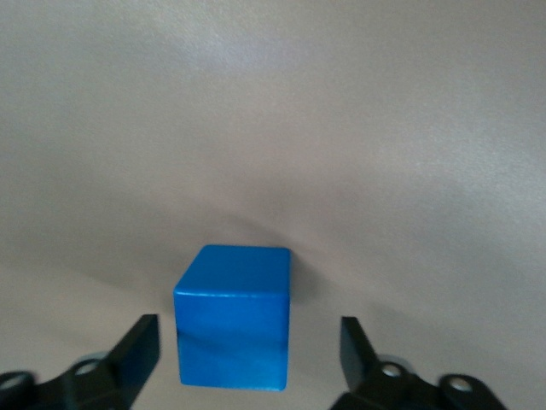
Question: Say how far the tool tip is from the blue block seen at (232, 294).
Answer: About 3.6 cm straight-line.

